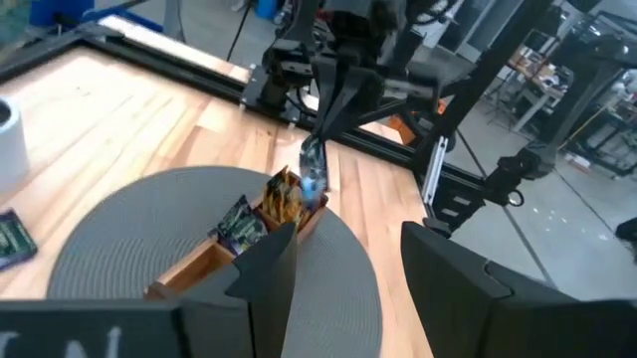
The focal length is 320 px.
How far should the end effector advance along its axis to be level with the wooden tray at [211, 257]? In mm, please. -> 203 millimeters
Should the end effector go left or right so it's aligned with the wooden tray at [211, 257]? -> Left
